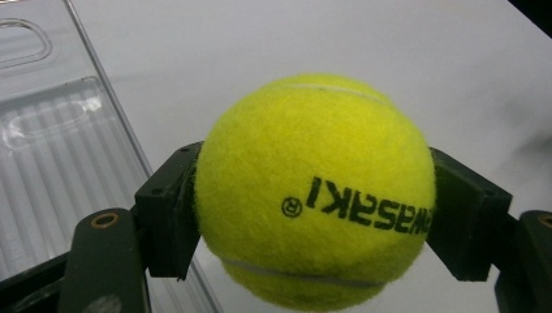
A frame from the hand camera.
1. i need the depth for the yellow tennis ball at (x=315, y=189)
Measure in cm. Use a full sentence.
Along the camera's viewing axis, the yellow tennis ball at (x=315, y=189) is 4.7 centimetres out.
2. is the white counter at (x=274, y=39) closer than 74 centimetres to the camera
Yes.
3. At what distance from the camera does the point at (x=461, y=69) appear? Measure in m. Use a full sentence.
From where the picture was taken, the point at (x=461, y=69) is about 0.348 metres away.
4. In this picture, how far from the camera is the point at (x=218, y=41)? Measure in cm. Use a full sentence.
Seen from the camera, the point at (x=218, y=41) lies at a depth of 28.0 centimetres.
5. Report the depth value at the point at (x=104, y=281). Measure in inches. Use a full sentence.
The point at (x=104, y=281) has a depth from the camera of 1.9 inches.
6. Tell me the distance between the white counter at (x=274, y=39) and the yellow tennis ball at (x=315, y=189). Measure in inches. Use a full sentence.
The yellow tennis ball at (x=315, y=189) lies at a distance from the white counter at (x=274, y=39) of about 11.1 inches.
